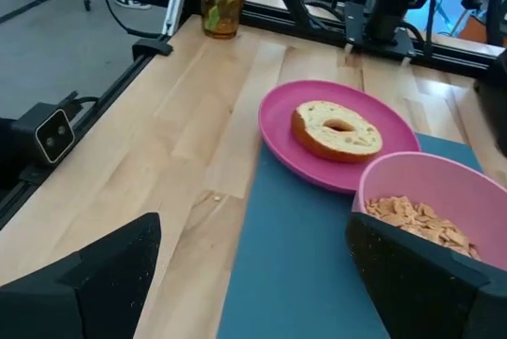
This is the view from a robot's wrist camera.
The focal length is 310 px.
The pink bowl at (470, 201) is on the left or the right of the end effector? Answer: right
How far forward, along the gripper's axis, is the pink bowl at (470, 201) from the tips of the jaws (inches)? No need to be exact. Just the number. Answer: 6
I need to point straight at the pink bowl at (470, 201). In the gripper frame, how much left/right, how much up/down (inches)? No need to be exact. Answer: right 9, down 3
